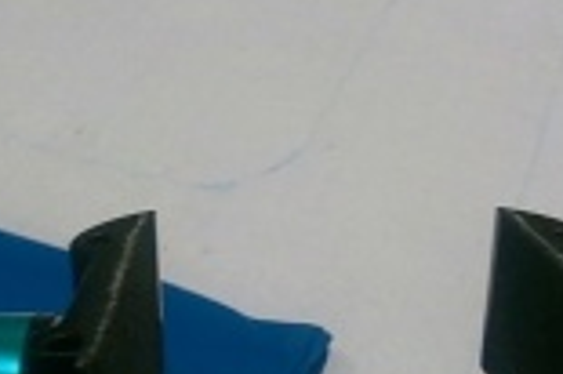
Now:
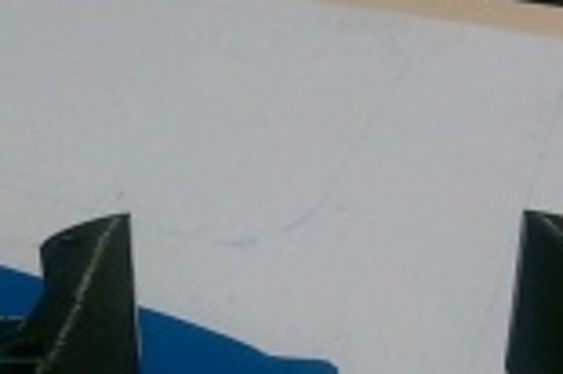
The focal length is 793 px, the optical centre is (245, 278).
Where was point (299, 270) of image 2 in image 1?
[284, 218]
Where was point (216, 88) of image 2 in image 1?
[188, 11]
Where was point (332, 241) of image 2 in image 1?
[321, 185]
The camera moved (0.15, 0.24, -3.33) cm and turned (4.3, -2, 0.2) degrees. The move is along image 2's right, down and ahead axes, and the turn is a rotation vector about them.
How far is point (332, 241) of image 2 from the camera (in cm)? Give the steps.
Match in image 1: (321, 185)
Lens distortion: small
With the camera's turn undone = (321, 185) rotated by (-4.3, 2, -0.2) degrees = (348, 244)
Shift in x = 348 - 332 = 16 px
Pixels from centre = 348 - 245 = 103 px
Depth = (focal length * move right - pixels from centre * move ahead) / shift = (793 * 0.15 - 103 * (-3.33)) / 16 = (118.95 - (-342.99)) / 16 = 461.94 / 16 = 28.9 cm
